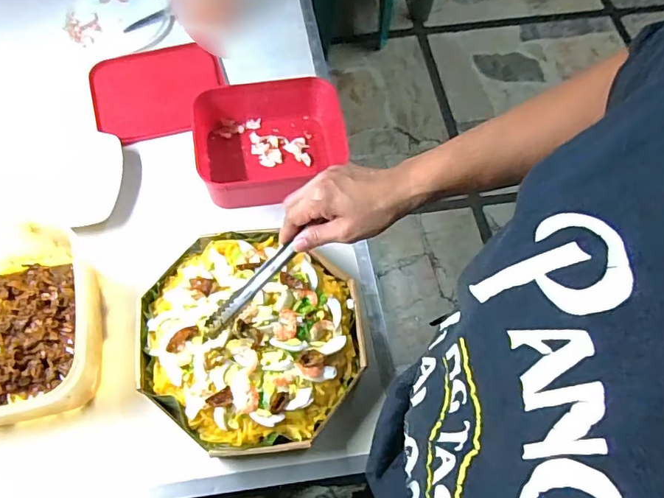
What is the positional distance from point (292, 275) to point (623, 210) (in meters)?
0.378

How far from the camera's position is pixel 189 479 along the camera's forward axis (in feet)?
1.628

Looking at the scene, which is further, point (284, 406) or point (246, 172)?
point (246, 172)

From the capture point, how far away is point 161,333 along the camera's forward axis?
0.522 metres

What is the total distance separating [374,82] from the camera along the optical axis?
1.713 metres

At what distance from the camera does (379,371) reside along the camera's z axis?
0.571 m

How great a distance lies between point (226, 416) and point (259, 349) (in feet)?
0.260

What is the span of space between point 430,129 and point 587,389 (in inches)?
58.97

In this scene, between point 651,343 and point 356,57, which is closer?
point 651,343

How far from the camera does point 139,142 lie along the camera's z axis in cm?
68.1

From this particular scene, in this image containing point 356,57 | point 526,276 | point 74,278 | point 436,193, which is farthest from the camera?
point 356,57

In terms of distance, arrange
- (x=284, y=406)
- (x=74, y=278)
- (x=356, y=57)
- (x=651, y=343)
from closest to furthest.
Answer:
(x=651, y=343) → (x=284, y=406) → (x=74, y=278) → (x=356, y=57)

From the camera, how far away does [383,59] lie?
172.1 centimetres

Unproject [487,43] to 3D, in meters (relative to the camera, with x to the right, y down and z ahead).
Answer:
(0.524, -0.704, 1.800)

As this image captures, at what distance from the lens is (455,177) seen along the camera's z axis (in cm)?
41.7

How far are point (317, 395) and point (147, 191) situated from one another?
385 millimetres

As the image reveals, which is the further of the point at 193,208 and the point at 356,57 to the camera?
the point at 356,57

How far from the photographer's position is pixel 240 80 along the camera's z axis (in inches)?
31.44

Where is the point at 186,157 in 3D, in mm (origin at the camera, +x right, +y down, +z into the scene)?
(-218, -135, 702)

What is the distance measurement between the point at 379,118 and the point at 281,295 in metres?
1.250

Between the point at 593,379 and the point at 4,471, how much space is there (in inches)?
22.58

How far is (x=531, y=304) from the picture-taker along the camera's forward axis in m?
0.240

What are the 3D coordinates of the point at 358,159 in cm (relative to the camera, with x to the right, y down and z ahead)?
(7.2, -27.0, 151.6)
